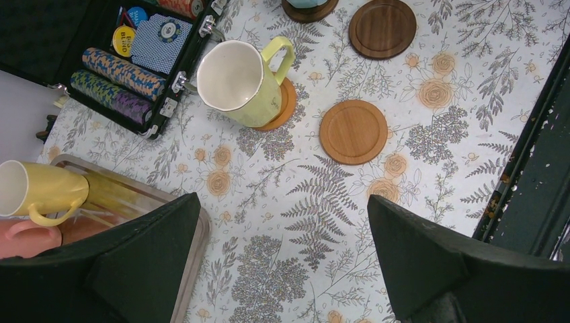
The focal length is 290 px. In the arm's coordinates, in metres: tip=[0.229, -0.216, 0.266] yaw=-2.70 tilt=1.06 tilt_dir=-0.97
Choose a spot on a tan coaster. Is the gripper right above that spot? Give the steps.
Tan coaster: pixel (354, 132)
Spot straight below the gripper: (333, 208)
Error right in the picture: about 0.031 m
Error up in the picture: about 0.101 m
Picture right, in the arm's axes = (cos(yaw), sin(yaw)) = (cos(-2.70), sin(-2.70)) = (-0.904, -0.427)
Picture up, in the arm's axes = (-sin(yaw), cos(yaw)) = (0.427, -0.904)
Move = error right * picture right + error up * picture up = 0.031 * (-0.904, -0.427) + 0.101 * (0.427, -0.904) = (0.015, -0.105) m
Goal = tip + move = (0.229, -0.216) + (0.015, -0.105) = (0.244, -0.321) m
Distance to move = sqrt(0.015^2 + (-0.105)^2) = 0.106 m
Lined up (within 0.02 m)? 0.106 >= 0.02, so no
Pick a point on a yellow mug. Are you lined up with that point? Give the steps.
Yellow mug: pixel (41, 189)
Spot straight below the gripper: (333, 208)
Error right in the picture: about -0.413 m
Error up in the picture: about 0.025 m
Picture right, in the arm's axes = (cos(yaw), sin(yaw)) = (cos(-2.70), sin(-2.70)) = (-0.904, -0.427)
Picture up, in the arm's axes = (-sin(yaw), cos(yaw)) = (0.427, -0.904)
Move = error right * picture right + error up * picture up = -0.413 * (-0.904, -0.427) + 0.025 * (0.427, -0.904) = (0.384, 0.154) m
Goal = tip + move = (0.229, -0.216) + (0.384, 0.154) = (0.613, -0.062) m
Distance to move = sqrt(0.384^2 + 0.154^2) = 0.414 m
Lined up (within 0.02 m)? 0.414 >= 0.02, so no
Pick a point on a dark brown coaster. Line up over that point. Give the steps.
Dark brown coaster: pixel (382, 28)
Spot straight below the gripper: (333, 208)
Error right in the picture: about 0.075 m
Error up in the picture: about 0.245 m
Picture right, in the arm's axes = (cos(yaw), sin(yaw)) = (cos(-2.70), sin(-2.70)) = (-0.904, -0.427)
Picture up, in the arm's axes = (-sin(yaw), cos(yaw)) = (0.427, -0.904)
Move = error right * picture right + error up * picture up = 0.075 * (-0.904, -0.427) + 0.245 * (0.427, -0.904) = (0.037, -0.254) m
Goal = tip + move = (0.229, -0.216) + (0.037, -0.254) = (0.266, -0.470) m
Distance to move = sqrt(0.037^2 + (-0.254)^2) = 0.257 m
Lined up already (within 0.02 m)? 0.257 >= 0.02, so no
